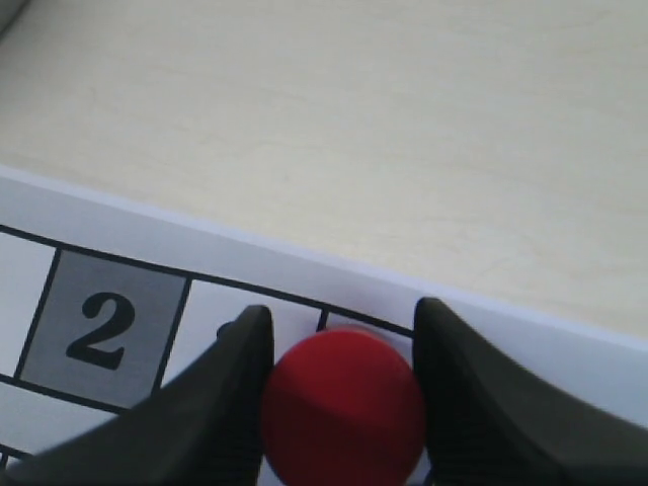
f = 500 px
Prompt: Is the surface at (240, 465) further away from the camera than the surface at (106, 122)?
Response: No

Prompt: dist the surface at (240, 465) to the surface at (355, 91)? Use a full sentence.
Response: The surface at (355, 91) lies at a distance from the surface at (240, 465) of about 122 mm.

Prompt: What's the distance from my viewpoint to the surface at (355, 91)? Use a full sentence.
Response: From where the picture was taken, the surface at (355, 91) is about 168 mm away.

Prompt: How far off is the surface at (106, 122) from the surface at (100, 225)? Use a full sentence.
Response: In the real scene, the surface at (100, 225) and the surface at (106, 122) are separated by 36 mm, point to point.

Prompt: Check: the surface at (344, 251) nearer than 100 mm to camera?
Response: No

Prompt: How far away does the surface at (143, 275) sit from the point where this was shot? Use a full sentence.
Response: The camera sees the surface at (143, 275) at a depth of 164 mm.

